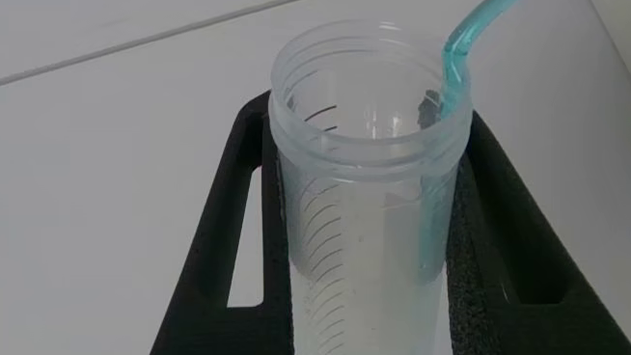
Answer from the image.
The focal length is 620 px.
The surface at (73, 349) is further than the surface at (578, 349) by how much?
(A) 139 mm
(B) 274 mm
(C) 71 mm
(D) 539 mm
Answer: B
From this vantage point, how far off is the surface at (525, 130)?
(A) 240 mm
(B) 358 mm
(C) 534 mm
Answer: B
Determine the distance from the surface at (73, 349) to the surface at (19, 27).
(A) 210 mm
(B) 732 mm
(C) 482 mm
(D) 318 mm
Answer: A
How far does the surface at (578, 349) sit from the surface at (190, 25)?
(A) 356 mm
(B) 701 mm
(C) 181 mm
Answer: A
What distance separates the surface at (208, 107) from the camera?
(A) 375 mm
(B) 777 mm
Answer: A
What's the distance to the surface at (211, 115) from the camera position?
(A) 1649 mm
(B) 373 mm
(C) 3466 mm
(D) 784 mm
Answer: B
